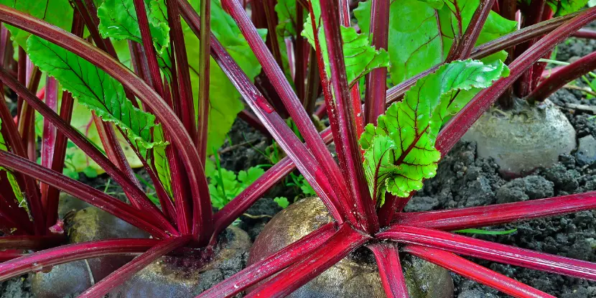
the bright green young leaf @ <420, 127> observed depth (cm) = 39
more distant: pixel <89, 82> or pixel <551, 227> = pixel <551, 227>
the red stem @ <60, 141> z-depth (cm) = 49
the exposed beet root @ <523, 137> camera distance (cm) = 54
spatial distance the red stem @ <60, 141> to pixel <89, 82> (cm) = 8
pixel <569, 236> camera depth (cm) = 49
